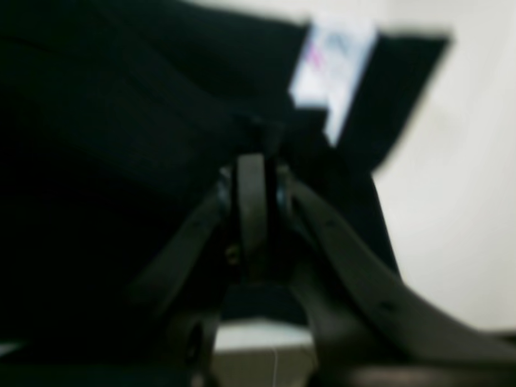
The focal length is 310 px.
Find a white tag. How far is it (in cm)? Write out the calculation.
Pixel: (340, 42)
Edge pixels: (297, 63), (357, 86)
Apparent size = √((357 - 297)² + (86 - 63)²) = 64 px
Real size ≈ 3.9 cm
Depth = focal length · real size / apparent size = 310 · 3.9 / 64 = 18.9 cm
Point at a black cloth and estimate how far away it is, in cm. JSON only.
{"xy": [85, 98], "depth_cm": 15.3}
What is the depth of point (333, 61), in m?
0.179
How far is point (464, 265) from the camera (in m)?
0.222
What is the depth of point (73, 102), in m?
0.152
